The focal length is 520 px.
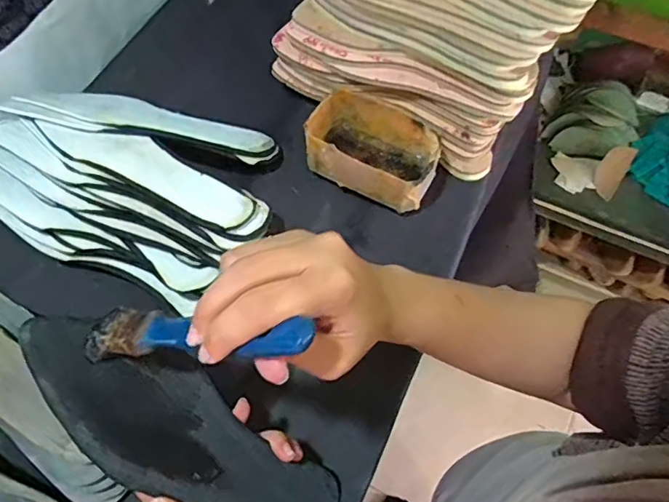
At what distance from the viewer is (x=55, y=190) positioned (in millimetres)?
482

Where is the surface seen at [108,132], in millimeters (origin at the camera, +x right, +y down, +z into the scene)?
(-223, -117, 518)

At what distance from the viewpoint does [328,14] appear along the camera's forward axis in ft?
1.71

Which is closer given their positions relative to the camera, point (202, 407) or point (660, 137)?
point (202, 407)

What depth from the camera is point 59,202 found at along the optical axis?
0.48m

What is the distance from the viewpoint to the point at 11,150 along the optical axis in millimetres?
492

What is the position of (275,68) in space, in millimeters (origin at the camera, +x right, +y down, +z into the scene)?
(-66, -206, 590)

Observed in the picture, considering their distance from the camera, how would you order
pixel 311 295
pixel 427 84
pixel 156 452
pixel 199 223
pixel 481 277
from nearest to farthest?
pixel 311 295 → pixel 156 452 → pixel 199 223 → pixel 427 84 → pixel 481 277

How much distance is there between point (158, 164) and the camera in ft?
1.63

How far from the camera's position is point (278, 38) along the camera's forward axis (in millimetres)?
557

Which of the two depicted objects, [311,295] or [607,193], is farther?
[607,193]

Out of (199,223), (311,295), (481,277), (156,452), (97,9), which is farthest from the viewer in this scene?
(481,277)

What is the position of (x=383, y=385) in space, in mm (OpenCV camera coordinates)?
(42, 116, 452)

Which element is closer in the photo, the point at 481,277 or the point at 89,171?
the point at 89,171

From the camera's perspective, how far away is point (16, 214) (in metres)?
0.49

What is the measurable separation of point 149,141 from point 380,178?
0.23 meters

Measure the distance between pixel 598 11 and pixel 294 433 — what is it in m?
0.68

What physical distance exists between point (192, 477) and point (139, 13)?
2.606 ft

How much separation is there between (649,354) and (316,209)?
0.32 metres

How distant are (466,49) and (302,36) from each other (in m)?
0.17

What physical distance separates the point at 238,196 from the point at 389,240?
0.514 ft

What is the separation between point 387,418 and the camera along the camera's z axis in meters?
0.45

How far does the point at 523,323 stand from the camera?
338mm
